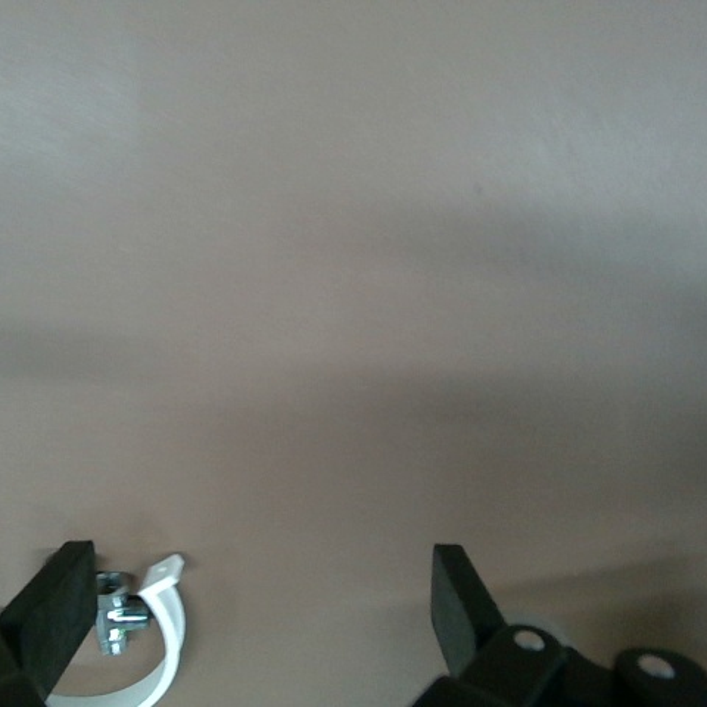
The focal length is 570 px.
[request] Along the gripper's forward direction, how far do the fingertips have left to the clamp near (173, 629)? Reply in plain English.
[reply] The approach-axis offset between the TCP and the clamp near (173, 629) is 21.2 cm.
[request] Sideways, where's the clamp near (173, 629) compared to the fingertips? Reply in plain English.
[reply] The horizontal offset in the image from the tool tip to the clamp near (173, 629) is 7.6 cm to the left.
